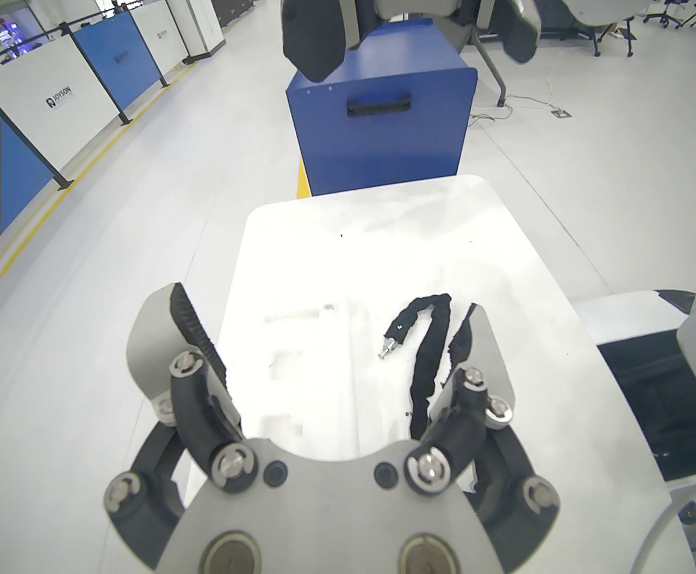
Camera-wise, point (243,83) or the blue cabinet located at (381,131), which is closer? the blue cabinet located at (381,131)
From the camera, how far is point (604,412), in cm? 30.8 cm
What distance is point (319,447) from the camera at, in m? 0.318 m
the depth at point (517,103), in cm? 202.0 cm
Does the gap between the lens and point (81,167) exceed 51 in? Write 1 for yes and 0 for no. 1
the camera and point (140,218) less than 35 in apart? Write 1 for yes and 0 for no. 0
